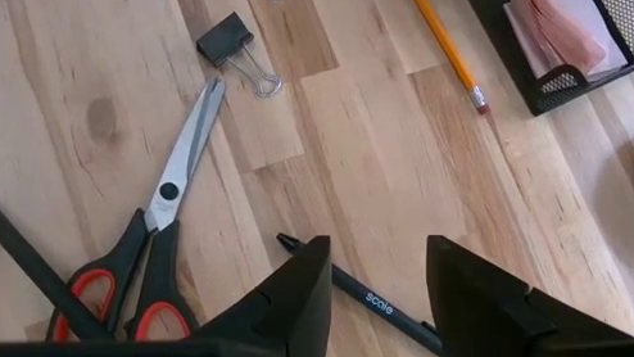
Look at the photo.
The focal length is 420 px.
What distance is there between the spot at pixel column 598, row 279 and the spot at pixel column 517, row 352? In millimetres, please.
275
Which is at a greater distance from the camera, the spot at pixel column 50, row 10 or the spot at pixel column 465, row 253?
spot at pixel column 50, row 10
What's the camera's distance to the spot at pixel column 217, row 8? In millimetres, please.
283
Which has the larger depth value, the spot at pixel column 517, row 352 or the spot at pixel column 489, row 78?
spot at pixel column 489, row 78
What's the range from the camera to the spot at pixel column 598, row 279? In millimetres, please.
274
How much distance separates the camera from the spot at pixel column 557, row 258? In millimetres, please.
274
